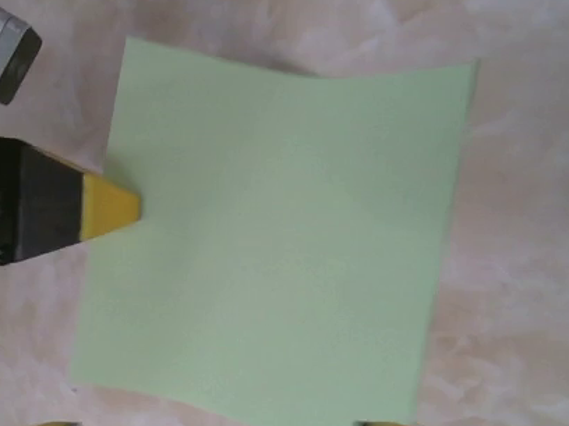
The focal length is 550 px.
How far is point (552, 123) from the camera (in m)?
0.233
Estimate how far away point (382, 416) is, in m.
0.247
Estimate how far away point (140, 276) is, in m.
0.357
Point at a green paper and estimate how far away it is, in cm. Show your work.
Position in the image: (264, 298)
Endpoints: (238, 419), (296, 77)
Size in the image = √((296 - 238)² + (419 - 77)²) = 347 px
True size ≈ 20.0 cm
Depth = focal length × true size / size in the image = 550 × 20.0 / 347 = 31.7 cm
